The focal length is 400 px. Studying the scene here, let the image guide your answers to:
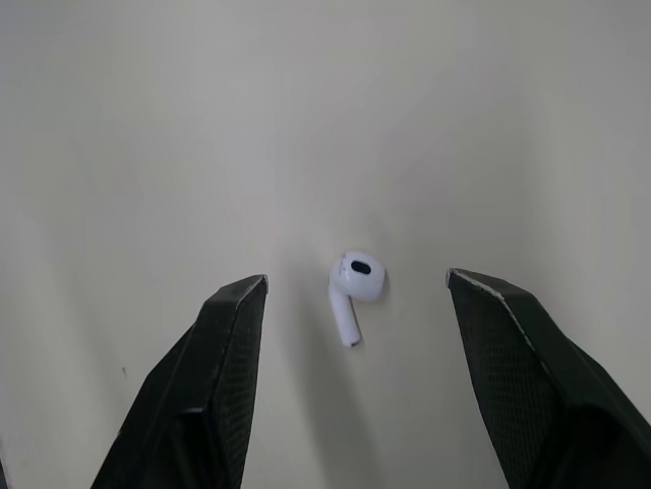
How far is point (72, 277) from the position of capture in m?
0.14

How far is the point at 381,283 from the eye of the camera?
0.405 feet

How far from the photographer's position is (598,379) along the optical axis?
0.198 feet

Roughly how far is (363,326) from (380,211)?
36 mm

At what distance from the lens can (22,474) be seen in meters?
0.14

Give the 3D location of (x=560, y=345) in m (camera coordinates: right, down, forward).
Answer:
(0.038, 0.016, 0.064)

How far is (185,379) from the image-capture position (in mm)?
63

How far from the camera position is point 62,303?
136 millimetres

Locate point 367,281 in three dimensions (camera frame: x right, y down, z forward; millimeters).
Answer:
(12, 11, 124)

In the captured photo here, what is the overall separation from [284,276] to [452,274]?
51mm

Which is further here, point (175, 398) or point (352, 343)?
point (352, 343)

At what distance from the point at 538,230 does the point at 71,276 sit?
15.4 cm

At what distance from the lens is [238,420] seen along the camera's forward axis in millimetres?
72

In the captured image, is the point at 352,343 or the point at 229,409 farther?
the point at 352,343

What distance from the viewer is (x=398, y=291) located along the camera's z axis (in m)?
0.12

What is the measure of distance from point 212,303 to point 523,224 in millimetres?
95

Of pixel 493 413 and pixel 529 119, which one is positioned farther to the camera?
pixel 529 119

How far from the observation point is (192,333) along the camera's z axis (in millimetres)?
69

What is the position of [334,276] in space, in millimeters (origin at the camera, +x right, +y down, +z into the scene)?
(2, 9, 125)

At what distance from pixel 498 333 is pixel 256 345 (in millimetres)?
54
